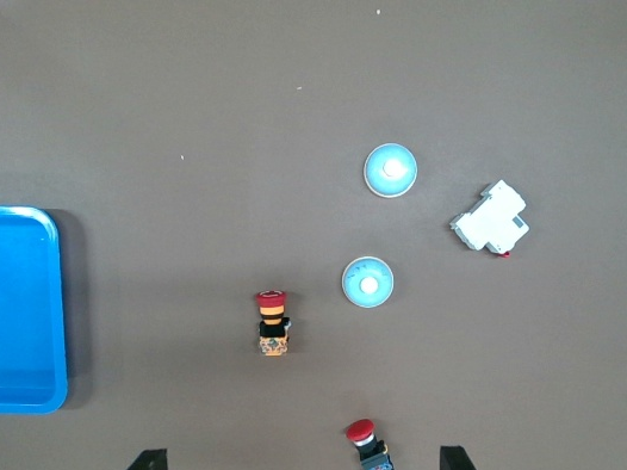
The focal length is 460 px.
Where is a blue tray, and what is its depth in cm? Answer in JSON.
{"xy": [6, 309], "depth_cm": 60.0}
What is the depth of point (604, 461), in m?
0.611
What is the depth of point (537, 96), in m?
0.552
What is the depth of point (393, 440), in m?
0.614
